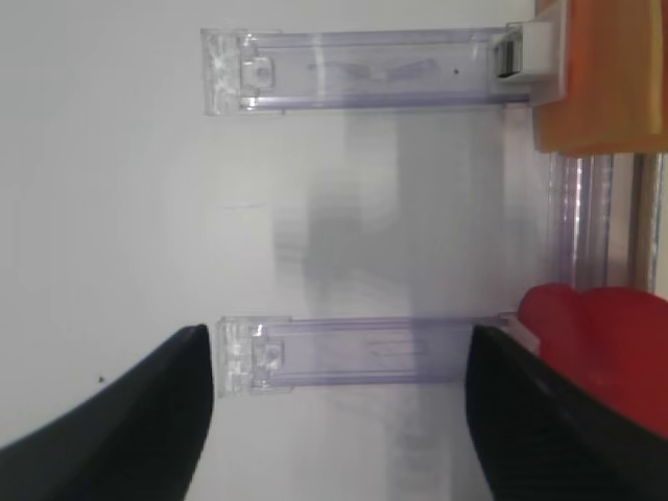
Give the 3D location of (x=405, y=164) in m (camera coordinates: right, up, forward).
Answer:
(0.034, 0.030, 0.246)

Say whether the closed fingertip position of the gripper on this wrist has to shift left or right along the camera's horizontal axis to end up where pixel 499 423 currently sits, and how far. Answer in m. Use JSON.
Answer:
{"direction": "right", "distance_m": 0.031}

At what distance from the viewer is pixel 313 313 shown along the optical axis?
255mm

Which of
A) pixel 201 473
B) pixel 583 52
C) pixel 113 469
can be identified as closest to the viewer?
pixel 113 469

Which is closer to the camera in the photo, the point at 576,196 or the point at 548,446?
the point at 548,446

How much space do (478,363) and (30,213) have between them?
9.02 inches

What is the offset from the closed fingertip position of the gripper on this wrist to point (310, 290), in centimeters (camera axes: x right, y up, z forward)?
(-1.3, -0.4, 13.3)

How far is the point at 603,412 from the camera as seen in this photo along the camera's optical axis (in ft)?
0.263

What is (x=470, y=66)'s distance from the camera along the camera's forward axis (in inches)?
9.42

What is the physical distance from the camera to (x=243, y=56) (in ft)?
0.789

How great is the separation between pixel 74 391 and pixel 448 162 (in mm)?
219

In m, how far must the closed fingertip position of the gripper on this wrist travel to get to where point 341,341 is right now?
0.140

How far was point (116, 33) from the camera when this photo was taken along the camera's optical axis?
0.240 meters

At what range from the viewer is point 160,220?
9.83 inches

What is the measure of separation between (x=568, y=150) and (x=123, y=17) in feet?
0.690

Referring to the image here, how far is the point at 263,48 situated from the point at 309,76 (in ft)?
0.082

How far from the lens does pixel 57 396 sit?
0.856 ft

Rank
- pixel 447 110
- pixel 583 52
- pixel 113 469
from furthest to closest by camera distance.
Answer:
pixel 447 110, pixel 583 52, pixel 113 469

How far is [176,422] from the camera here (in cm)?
9.9

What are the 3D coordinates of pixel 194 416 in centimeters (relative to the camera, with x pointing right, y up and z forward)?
(-3.0, -4.0, 10.8)

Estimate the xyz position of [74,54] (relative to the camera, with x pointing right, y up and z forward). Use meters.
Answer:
(-0.122, 0.081, 0.241)

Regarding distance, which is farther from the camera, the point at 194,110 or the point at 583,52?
the point at 194,110

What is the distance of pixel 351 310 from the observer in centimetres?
25.5

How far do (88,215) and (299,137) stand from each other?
109mm

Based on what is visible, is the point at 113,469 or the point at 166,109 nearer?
the point at 113,469

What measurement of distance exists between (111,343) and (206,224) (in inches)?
3.05

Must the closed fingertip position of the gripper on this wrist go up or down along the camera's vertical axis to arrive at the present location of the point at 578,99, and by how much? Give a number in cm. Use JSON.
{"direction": "up", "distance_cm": 7.8}
